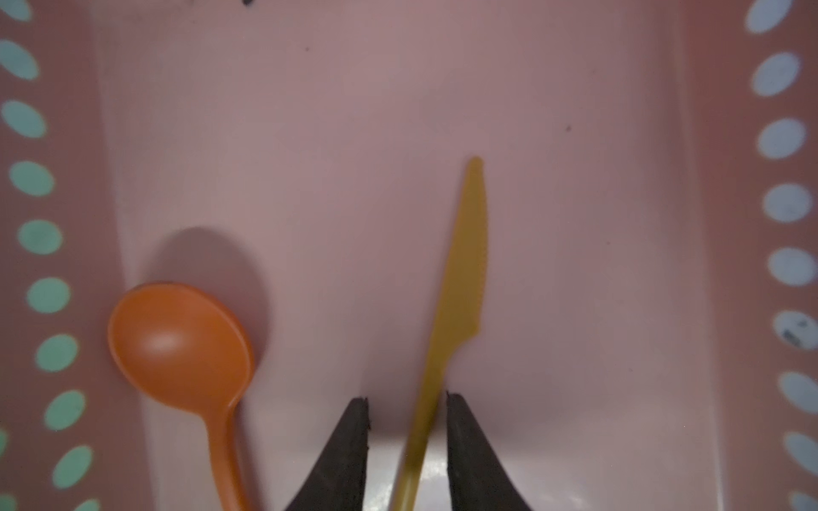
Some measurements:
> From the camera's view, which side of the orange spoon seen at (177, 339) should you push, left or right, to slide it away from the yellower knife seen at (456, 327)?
Right.
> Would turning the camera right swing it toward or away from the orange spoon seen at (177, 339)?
Away from.
